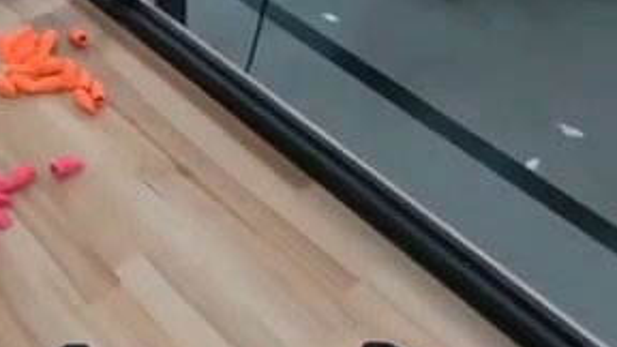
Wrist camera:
larger camera distance the spot at <93, 251> or the spot at <564, 63> ... spot at <564, 63>
the spot at <545, 264> or the spot at <226, 99> nearer camera ... spot at <226, 99>
the spot at <463, 183> depth value (m) ... 1.8
depth of the spot at <245, 91> (m) ... 0.5
distance from camera to the spot at <390, 82> (m) ... 2.0
the spot at <390, 82>–the spot at <463, 183> distance (m) ... 0.4
the spot at <245, 91> ↔ the spot at <93, 251> distance (m) ... 0.2
